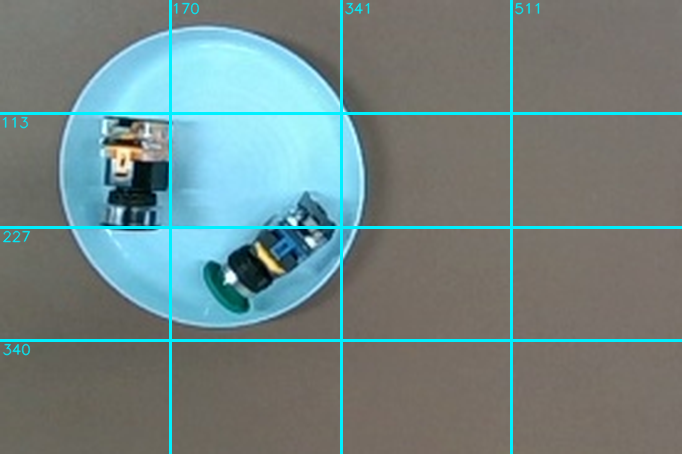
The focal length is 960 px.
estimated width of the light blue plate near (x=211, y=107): 18.7 cm.
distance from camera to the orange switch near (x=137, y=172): 56.5 cm.
